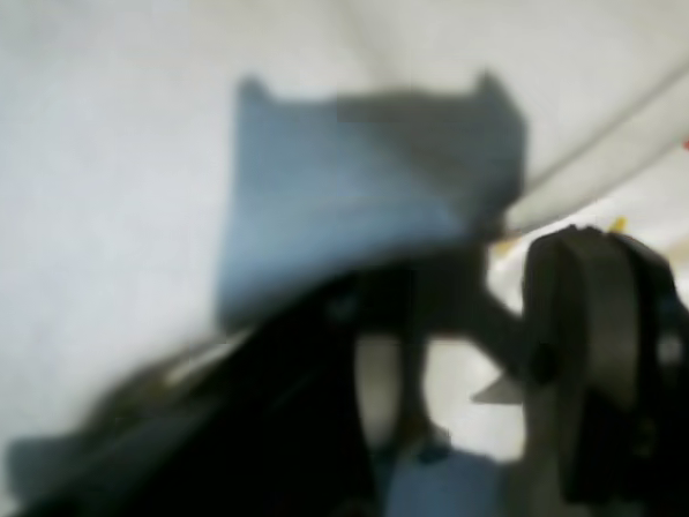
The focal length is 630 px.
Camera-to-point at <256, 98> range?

Approx. 11.1 centimeters

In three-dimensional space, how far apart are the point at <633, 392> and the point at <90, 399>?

Approx. 9.3 centimeters

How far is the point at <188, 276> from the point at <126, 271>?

Approx. 1.1 centimeters

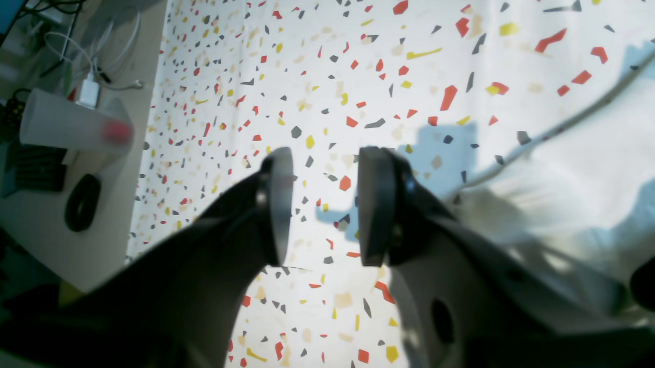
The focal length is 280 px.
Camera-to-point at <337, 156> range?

Approx. 26.6 centimeters

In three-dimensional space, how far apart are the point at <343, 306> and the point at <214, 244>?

Approx. 19.7 centimeters

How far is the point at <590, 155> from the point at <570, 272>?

Approx. 7.2 centimeters

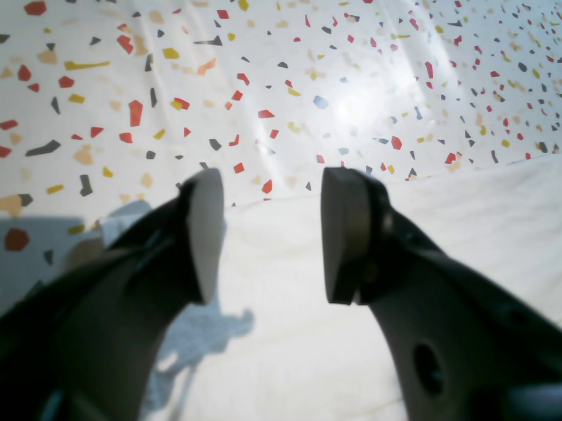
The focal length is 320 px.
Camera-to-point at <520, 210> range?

Approx. 32.6 centimeters

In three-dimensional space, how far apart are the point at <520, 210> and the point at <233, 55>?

Approx. 32.0 centimeters

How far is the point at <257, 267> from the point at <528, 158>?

Approx. 33.6 centimeters

